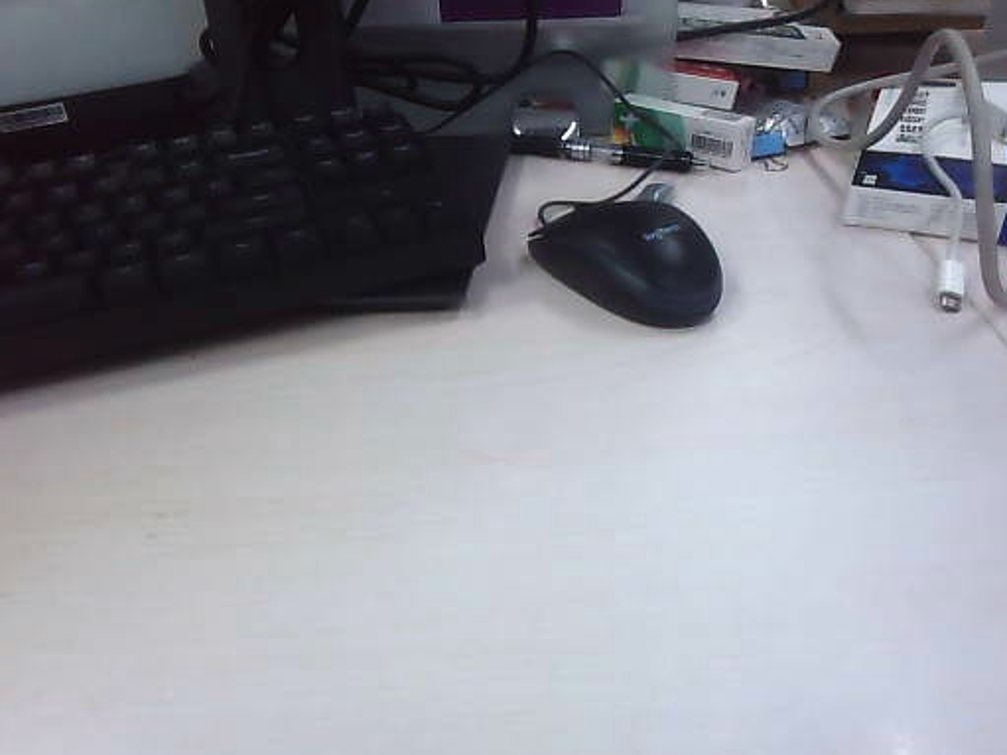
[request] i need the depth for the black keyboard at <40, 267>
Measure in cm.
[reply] Somewhere near 37.8cm.
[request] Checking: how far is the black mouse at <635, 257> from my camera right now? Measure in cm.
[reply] It's 40.0cm away.
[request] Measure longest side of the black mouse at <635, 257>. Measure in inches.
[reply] 3.5in, roughly.
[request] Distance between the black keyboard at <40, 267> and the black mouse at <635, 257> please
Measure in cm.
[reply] It's about 25.4cm.
